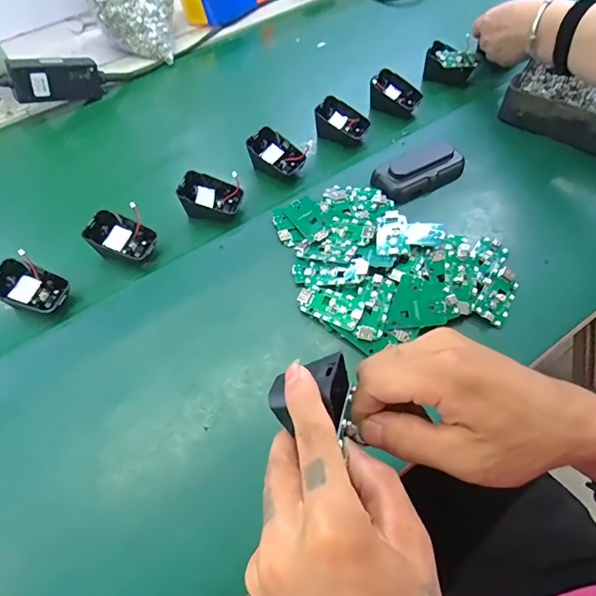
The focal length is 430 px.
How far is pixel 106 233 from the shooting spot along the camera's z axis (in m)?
0.459

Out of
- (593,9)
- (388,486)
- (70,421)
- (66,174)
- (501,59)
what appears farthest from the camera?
(66,174)

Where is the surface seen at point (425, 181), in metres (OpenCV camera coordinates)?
(0.144, -0.132, 0.484)

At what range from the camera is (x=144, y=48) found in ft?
2.275

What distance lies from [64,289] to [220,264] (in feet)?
0.530

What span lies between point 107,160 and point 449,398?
69.1 cm

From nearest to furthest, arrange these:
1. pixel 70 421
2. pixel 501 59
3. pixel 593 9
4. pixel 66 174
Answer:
pixel 70 421, pixel 593 9, pixel 501 59, pixel 66 174

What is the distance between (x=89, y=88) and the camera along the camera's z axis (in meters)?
0.637

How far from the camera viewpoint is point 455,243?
17.53 inches

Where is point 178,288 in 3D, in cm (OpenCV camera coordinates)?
(-12.3, -1.0, 44.1)

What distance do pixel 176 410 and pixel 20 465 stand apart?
13.7 cm

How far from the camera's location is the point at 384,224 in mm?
449

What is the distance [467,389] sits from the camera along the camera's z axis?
205 millimetres

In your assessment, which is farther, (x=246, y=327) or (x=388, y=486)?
(x=246, y=327)

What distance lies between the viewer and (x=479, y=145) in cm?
53.4

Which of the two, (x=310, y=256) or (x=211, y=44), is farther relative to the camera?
(x=211, y=44)

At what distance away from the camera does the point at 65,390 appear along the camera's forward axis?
1.306 ft

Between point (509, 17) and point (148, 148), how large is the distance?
56.6 centimetres

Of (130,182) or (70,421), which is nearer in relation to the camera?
(70,421)

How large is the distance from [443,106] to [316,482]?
58.5cm

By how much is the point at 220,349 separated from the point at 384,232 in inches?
8.00

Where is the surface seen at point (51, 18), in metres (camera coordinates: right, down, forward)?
(-0.471, -0.534, 0.815)

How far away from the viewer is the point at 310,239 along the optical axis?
45.4 cm
